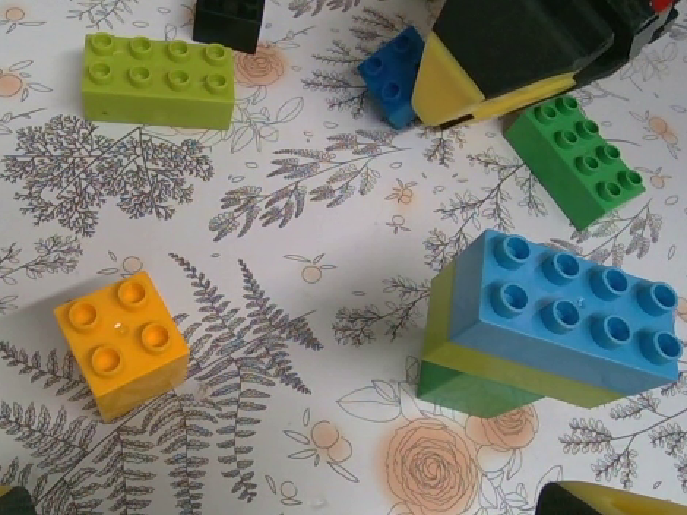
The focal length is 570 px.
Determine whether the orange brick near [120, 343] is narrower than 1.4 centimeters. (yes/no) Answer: No
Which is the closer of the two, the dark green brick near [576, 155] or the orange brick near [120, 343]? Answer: orange brick
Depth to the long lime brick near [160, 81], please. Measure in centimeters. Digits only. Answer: 24
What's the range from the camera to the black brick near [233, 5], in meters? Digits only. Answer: 0.27
